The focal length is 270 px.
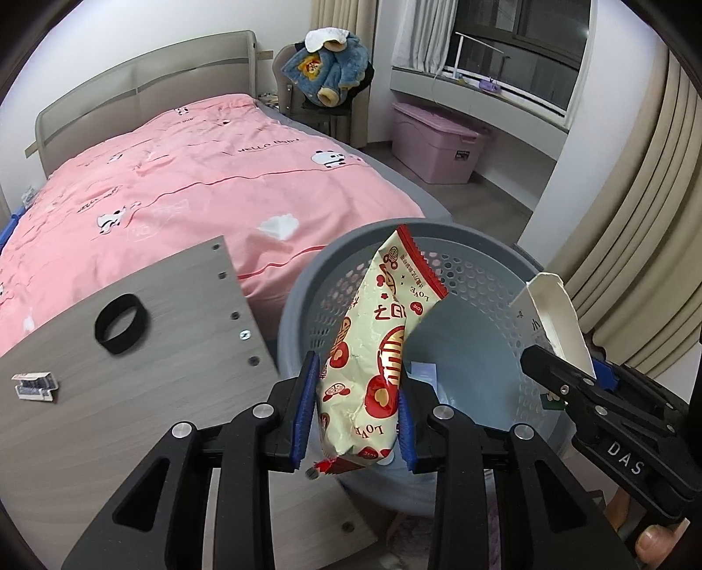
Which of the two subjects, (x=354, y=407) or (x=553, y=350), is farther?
(x=553, y=350)

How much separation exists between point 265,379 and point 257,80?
91.14 inches

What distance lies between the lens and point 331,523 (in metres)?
0.122

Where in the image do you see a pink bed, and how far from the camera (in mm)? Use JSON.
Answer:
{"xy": [184, 175], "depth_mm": 439}

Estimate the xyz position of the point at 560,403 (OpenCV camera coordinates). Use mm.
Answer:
(121, 60, 113)

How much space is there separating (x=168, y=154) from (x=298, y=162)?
0.520 meters

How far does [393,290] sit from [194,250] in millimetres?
230

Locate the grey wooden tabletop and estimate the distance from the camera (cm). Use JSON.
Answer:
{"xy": [145, 395], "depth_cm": 15.5}

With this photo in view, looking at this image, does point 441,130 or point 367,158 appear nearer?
point 367,158

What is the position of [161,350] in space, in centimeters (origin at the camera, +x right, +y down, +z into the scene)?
(-15.8, 4.2, 18.1)

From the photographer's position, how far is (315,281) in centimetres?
20.8

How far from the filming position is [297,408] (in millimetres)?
80

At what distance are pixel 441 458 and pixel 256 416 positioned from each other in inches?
2.16

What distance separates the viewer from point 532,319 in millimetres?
136

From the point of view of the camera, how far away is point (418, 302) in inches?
5.57

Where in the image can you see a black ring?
(122, 324)

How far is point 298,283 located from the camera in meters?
0.202

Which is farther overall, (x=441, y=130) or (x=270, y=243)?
(x=441, y=130)

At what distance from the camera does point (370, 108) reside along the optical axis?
1737 mm

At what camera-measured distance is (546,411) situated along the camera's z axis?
18.4 cm

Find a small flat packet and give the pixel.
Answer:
(35, 386)
